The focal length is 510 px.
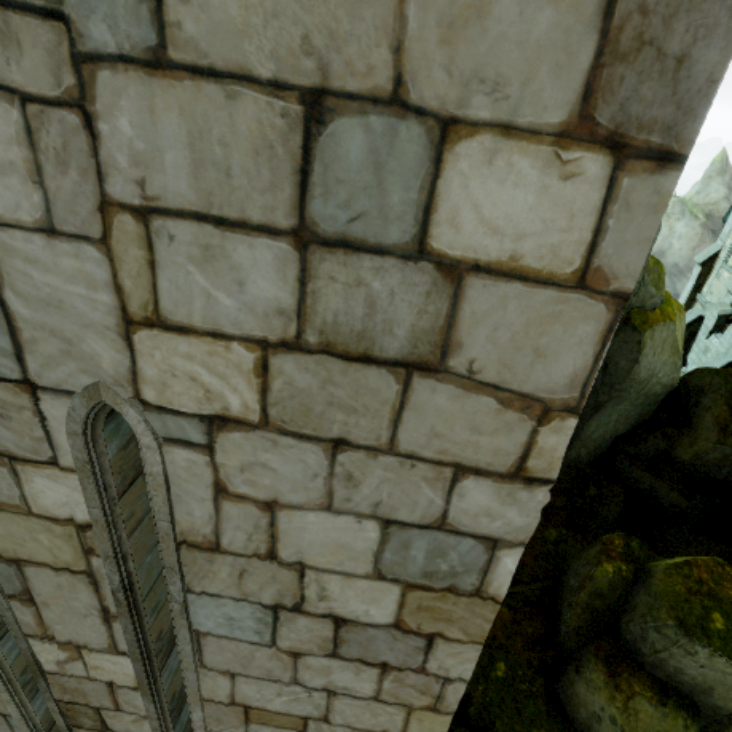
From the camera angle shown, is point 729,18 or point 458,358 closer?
point 729,18

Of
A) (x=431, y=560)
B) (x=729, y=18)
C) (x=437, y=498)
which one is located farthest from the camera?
(x=431, y=560)

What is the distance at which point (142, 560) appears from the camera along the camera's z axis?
2.54 m

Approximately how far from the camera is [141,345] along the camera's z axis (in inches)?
70.1

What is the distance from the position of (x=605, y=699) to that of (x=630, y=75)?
364 inches

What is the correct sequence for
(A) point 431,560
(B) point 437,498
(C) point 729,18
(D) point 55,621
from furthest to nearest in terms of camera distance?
(D) point 55,621 → (A) point 431,560 → (B) point 437,498 → (C) point 729,18

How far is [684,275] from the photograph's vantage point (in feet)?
238

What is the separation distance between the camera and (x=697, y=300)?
26.5 metres

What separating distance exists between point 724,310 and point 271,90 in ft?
87.0

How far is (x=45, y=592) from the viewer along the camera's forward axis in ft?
8.69

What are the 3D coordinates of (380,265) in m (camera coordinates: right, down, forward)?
(0.05, -0.28, 1.49)

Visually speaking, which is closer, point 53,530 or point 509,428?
point 509,428

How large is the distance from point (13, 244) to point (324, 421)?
107cm

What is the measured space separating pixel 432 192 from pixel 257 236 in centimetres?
51

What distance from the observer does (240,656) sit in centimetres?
267

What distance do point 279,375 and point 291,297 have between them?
0.93 ft

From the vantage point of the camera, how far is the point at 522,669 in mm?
8699

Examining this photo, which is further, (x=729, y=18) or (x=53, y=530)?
(x=53, y=530)

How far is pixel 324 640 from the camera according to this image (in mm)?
2475

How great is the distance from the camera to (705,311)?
75.8 feet

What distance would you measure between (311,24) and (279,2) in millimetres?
80

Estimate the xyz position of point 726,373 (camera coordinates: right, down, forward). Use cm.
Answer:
(993, 22, 1314)

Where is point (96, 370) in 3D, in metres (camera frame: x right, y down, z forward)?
(-0.92, 0.03, 1.87)
